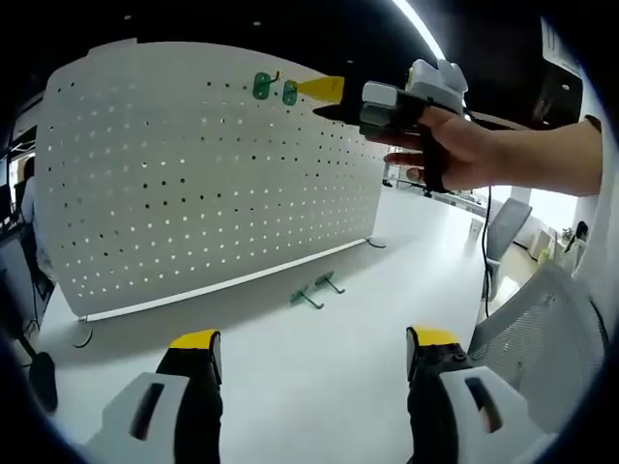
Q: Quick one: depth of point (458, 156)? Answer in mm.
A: 156 millimetres
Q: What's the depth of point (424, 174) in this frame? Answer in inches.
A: 8.6 inches
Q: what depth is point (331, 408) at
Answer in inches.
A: 6.0 inches
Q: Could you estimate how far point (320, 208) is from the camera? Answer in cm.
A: 40.1 centimetres
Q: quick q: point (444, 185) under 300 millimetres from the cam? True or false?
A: True
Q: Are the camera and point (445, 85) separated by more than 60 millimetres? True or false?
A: True
